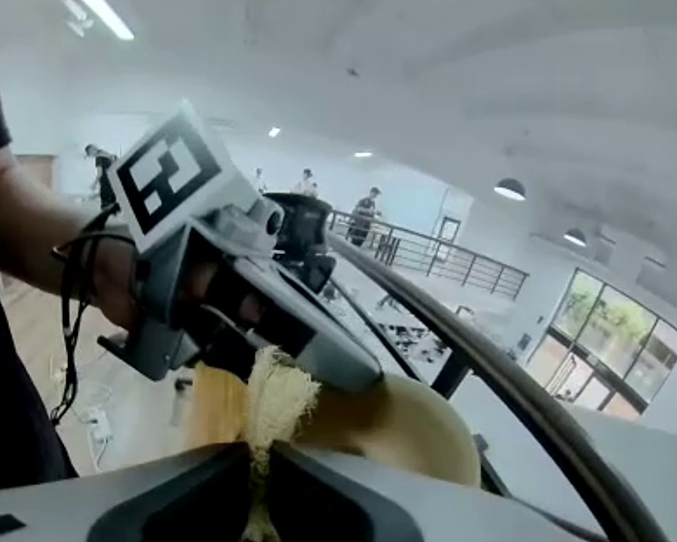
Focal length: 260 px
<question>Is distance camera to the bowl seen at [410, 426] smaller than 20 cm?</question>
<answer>yes</answer>
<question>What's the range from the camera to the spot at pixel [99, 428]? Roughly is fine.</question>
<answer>82 cm</answer>
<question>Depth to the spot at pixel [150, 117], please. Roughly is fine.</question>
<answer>345 cm</answer>
